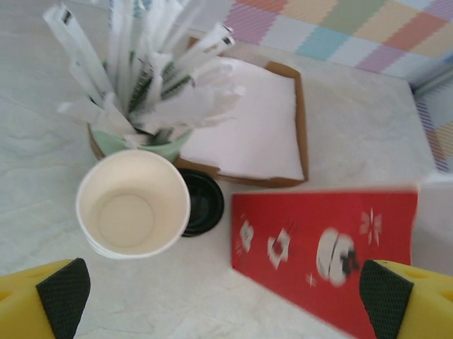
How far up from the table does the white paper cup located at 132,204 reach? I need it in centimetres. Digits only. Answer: 15.6
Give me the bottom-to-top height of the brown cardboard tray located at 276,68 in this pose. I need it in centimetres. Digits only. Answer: 5.2
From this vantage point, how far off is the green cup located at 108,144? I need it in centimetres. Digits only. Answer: 25.0
